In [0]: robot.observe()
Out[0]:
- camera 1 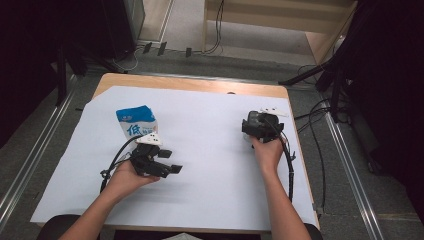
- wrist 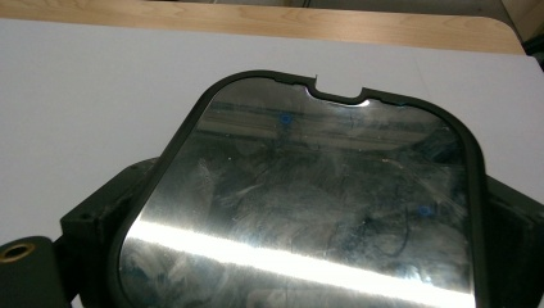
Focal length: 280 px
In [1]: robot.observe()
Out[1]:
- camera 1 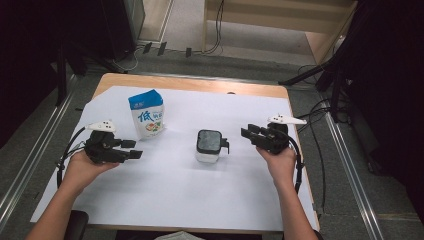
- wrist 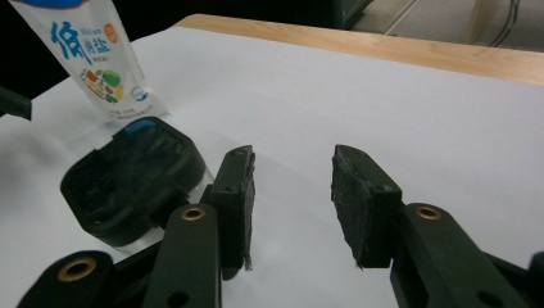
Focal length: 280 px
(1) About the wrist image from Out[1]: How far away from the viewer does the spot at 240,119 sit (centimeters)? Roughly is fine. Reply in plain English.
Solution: I'd say 31 cm.
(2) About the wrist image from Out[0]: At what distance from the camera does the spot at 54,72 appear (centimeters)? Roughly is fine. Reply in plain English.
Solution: 23 cm.
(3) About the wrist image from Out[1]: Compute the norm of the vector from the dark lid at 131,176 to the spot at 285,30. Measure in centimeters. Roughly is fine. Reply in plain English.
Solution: roughly 41 cm
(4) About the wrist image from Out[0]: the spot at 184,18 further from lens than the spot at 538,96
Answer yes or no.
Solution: Yes
